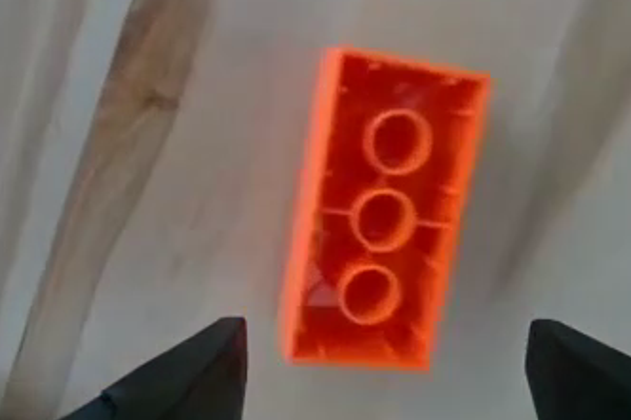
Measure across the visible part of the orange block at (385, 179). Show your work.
Actual size ≈ 6.4 cm
Edge pixels: (351, 363), (408, 62)
Apparent size = √((408 - 351)² + (363 - 62)²) = 306 px
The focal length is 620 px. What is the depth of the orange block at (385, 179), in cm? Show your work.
Distance = focal length × actual size / apparent size = 620 × 6.4 / 306 = 13.0 cm
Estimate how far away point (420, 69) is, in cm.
12.3
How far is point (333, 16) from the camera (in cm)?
13.3
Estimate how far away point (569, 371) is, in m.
0.09
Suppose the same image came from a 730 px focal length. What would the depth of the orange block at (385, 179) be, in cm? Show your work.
Distance = focal length × actual size / apparent size = 730 × 6.4 / 306 = 15.3 cm
